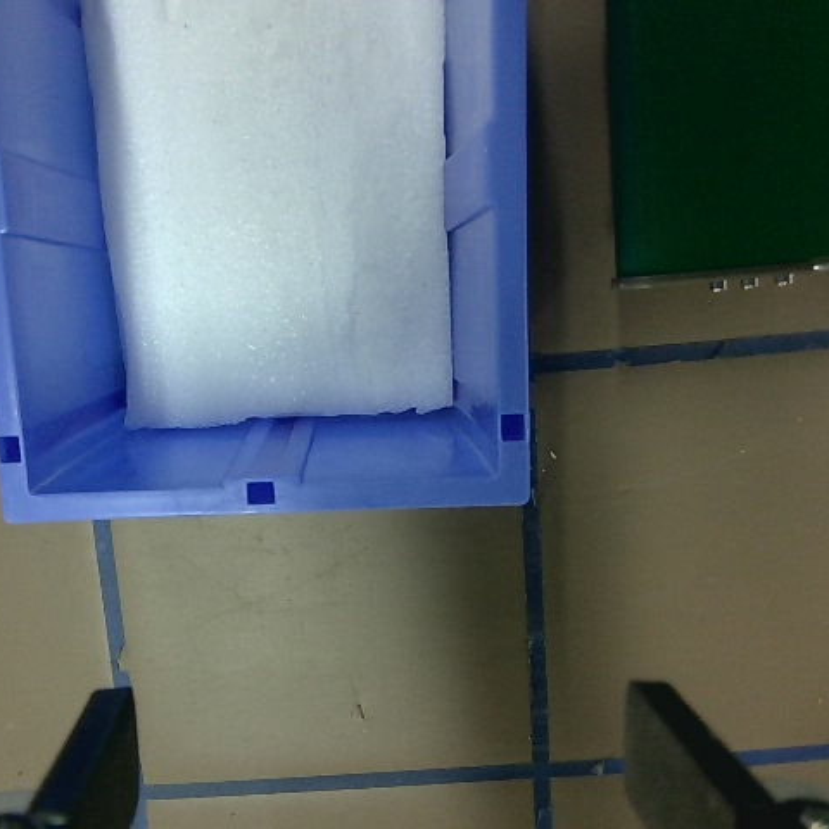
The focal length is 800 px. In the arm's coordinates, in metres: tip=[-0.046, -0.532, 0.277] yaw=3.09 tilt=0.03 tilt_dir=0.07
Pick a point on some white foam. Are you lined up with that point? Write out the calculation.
White foam: at (270, 142)
Spot straight below the gripper: (354, 461)
Error right in the picture ≈ -0.037 m
Error up in the picture ≈ 0.162 m
Picture right, in the arm's axes = (cos(yaw), sin(yaw)) = (cos(3.09), sin(3.09)) = (-0.999, 0.052)
Picture up, in the arm's axes = (-sin(yaw), cos(yaw)) = (-0.052, -0.999)
Move = error right × picture right + error up × picture up = -0.037 × (-0.999, 0.052) + 0.162 × (-0.052, -0.999) = (0.029, -0.164) m
New position = tip + move = (-0.046, -0.532) + (0.029, -0.164) = (-0.017, -0.696) m
Length of the move = √(0.029² + (-0.164)²) = 0.167 m
Lined up (within 0.02 m)? 0.167 ≥ 0.02, so no
